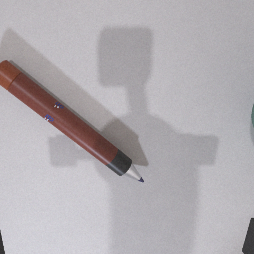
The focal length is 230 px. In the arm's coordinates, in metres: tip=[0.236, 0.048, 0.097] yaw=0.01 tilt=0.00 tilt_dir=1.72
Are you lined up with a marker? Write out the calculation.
Marker: pixel (63, 119)
Going straight down, the gripper lands at: (108, 130)
Error right in the picture ~ -0.035 m
Error up in the picture ~ 0.015 m
Picture right, in the arm's axes = (cos(yaw), sin(yaw)) = (cos(0.01), sin(0.01)) = (1.000, 0.010)
Picture up, in the arm's axes = (-sin(yaw), cos(yaw)) = (-0.010, 1.000)
Move = error right * picture right + error up * picture up = -0.035 * (1.000, 0.010) + 0.015 * (-0.010, 1.000) = (-0.035, 0.015) m
Goal = tip + move = (0.236, 0.048) + (-0.035, 0.015) = (0.201, 0.063) m
Distance to move = sqrt((-0.035)**2 + 0.015**2) = 0.038 m
Lined up (within 0.02 m)? 0.038 >= 0.02, so no
